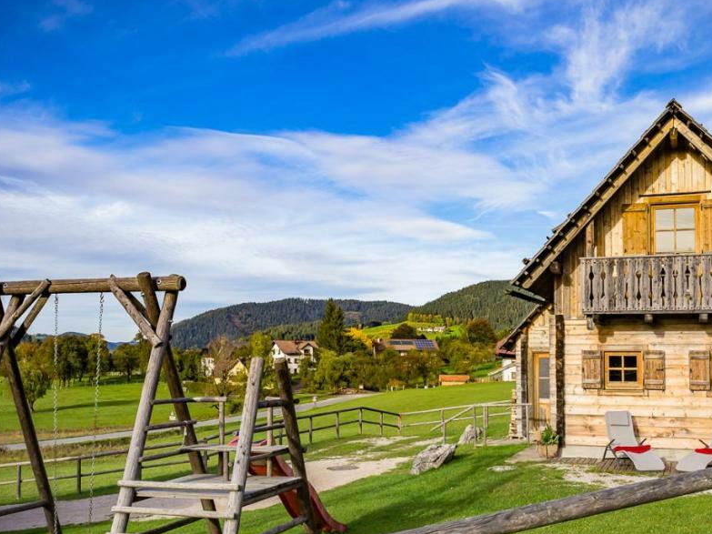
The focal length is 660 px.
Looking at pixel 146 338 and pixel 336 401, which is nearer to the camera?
pixel 146 338

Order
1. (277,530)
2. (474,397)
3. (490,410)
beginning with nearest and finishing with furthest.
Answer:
(277,530), (490,410), (474,397)

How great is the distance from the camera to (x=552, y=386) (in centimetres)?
1711

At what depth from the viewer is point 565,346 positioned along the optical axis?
1727 cm

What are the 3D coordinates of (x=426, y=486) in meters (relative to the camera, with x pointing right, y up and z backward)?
(1.53, -4.77, -14.03)

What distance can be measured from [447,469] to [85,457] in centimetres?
926

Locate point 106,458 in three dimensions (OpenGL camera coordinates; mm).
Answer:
(-12068, -9414, -33415)

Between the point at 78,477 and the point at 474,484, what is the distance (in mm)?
12238

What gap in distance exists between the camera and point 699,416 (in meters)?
15.7

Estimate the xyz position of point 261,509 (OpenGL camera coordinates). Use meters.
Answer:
(-2.02, -5.26, -14.29)

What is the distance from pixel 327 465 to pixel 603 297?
9888mm

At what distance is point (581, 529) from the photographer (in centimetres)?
857

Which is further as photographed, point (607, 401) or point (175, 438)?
point (175, 438)

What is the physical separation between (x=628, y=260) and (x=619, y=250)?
2.58 ft

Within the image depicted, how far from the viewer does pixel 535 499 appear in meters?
11.2

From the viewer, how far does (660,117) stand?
1628 centimetres

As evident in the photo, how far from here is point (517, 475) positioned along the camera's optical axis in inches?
562

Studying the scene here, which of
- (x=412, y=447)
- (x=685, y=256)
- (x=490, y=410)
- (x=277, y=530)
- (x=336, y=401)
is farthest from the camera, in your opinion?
(x=336, y=401)

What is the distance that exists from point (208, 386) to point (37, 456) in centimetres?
4421

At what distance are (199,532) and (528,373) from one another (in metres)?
13.5

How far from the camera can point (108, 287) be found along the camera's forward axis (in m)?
9.13

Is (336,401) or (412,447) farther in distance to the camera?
(336,401)

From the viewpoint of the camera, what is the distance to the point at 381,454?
22168mm
